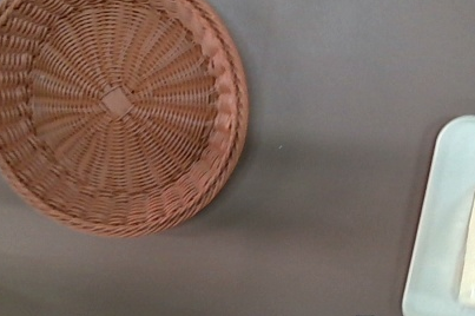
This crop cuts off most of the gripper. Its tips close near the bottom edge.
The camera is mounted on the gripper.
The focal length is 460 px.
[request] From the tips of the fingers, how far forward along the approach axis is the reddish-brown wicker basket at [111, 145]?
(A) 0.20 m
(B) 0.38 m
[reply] (B)
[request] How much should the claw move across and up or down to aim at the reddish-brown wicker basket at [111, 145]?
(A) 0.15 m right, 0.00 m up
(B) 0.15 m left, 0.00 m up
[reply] (B)
